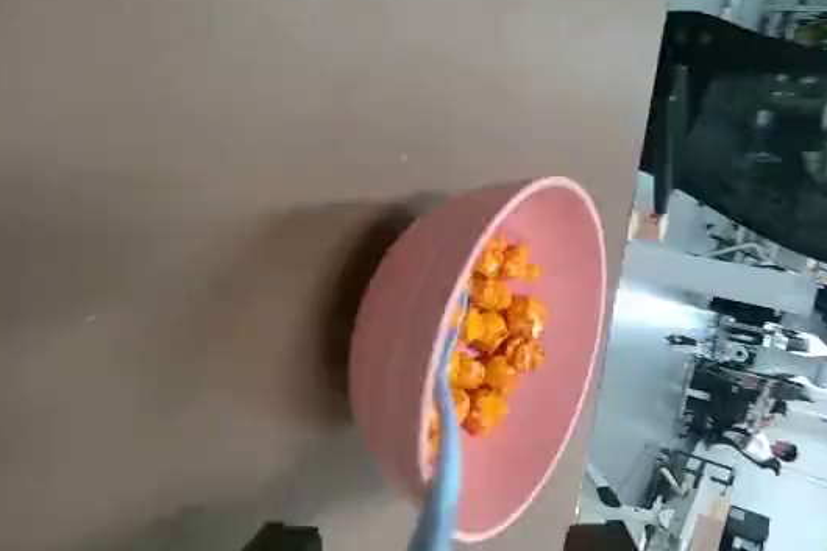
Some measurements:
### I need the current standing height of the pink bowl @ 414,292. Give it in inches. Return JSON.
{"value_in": 2.2}

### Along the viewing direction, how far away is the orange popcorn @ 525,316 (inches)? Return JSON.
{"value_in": 10.5}

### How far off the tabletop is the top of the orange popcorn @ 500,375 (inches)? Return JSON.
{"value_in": 1.3}

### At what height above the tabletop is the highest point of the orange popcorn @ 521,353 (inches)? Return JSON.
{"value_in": 1.5}

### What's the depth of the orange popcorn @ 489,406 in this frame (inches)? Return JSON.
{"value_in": 10.4}

